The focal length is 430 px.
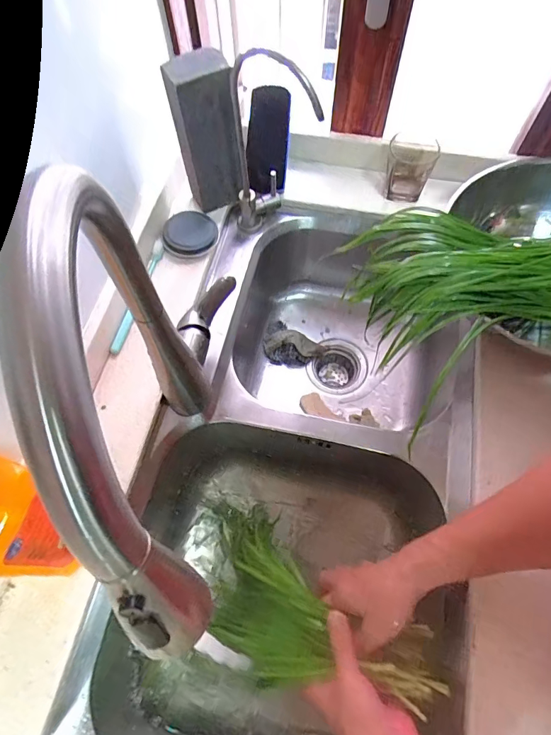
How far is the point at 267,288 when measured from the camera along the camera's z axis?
83.1 centimetres

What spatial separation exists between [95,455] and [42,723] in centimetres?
42.4

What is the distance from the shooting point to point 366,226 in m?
0.695

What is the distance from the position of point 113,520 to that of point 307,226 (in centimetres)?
62.0

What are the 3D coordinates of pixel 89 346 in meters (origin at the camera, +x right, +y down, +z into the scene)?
(-0.239, -0.027, 0.547)

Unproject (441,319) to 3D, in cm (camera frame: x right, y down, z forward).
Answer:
(18.8, -5.4, 48.4)

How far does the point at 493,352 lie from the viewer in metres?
0.539

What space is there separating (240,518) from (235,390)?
0.659 feet

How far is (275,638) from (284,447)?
25.7 centimetres

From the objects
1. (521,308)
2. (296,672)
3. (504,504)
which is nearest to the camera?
(504,504)

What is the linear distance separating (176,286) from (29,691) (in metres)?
0.496

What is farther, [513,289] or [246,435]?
[246,435]

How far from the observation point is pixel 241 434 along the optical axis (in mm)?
666

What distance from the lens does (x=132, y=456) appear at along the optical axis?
521 millimetres

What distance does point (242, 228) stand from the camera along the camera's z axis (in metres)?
0.695

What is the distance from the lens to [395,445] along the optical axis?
55.5 cm

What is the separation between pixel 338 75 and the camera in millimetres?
723

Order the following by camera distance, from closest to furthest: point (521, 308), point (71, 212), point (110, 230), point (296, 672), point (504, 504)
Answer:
point (71, 212)
point (110, 230)
point (504, 504)
point (296, 672)
point (521, 308)

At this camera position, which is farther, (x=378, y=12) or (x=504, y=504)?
(x=378, y=12)

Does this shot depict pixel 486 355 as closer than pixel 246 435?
Yes

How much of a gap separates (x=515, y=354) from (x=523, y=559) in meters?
0.266

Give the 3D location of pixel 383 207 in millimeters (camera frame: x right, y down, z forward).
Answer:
(180, -267, 709)

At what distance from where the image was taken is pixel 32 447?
14.8 centimetres
